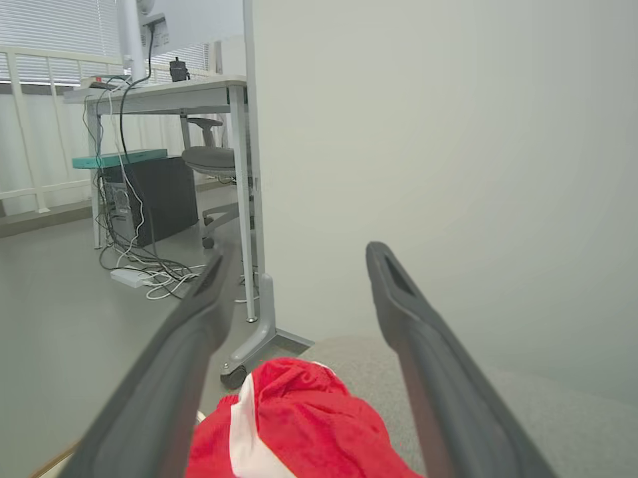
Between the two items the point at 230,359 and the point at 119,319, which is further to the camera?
the point at 119,319

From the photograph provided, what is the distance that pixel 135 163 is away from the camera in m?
1.636

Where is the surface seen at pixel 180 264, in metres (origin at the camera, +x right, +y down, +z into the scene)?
(-0.656, 0.123, 1.537)

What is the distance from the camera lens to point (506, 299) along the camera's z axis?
61.0 centimetres

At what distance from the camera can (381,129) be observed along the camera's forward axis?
63.4 centimetres

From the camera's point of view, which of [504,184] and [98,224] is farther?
[98,224]

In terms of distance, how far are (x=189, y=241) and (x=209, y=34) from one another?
1164 millimetres

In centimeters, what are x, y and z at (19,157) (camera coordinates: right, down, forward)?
(-186.8, -51.2, 193.0)

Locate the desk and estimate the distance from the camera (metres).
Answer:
[168,89], 1.055 metres

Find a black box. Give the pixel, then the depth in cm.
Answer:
[155, 198], 178.0 cm

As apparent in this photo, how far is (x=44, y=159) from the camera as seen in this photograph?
6.690 feet

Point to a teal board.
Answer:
[119,158]

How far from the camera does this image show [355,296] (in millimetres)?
783

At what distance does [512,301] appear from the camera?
1.984 feet

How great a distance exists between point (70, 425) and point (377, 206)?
0.874 m

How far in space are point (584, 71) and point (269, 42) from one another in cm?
58.1

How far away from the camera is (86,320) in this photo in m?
1.141

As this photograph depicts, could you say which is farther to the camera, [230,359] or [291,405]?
[230,359]

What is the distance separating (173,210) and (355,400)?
6.130 feet

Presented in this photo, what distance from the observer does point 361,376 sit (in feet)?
1.249
